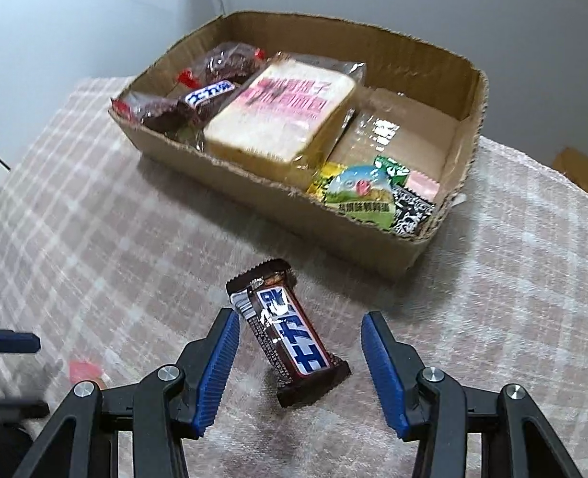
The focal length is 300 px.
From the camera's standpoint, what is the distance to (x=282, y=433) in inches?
5.45

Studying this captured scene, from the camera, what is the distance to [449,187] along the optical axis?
0.487ft

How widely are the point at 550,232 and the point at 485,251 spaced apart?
0.229 feet

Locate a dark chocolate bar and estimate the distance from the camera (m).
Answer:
(289, 333), 0.146 m

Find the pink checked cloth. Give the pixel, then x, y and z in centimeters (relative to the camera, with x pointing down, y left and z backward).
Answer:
(104, 246), at (0.6, 15.8, -21.1)

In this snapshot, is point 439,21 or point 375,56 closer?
point 375,56

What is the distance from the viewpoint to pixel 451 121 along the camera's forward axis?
20.7cm

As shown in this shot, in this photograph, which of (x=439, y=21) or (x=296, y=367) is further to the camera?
(x=439, y=21)

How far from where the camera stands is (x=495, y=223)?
6.84 inches

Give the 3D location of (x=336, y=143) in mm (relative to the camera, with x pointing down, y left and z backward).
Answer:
(-70, -31, -208)

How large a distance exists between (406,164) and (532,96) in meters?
0.568

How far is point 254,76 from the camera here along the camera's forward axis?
0.702 ft

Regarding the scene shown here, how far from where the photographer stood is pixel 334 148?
207 millimetres

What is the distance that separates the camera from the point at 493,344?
5.58 inches

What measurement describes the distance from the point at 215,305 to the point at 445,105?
23.4cm

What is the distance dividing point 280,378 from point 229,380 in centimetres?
3.7

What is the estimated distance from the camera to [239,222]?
0.659 ft

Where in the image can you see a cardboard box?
(392, 246)

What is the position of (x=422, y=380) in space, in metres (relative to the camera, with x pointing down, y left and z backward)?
(0.040, -0.036, -0.072)

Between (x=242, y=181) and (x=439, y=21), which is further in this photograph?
(x=439, y=21)
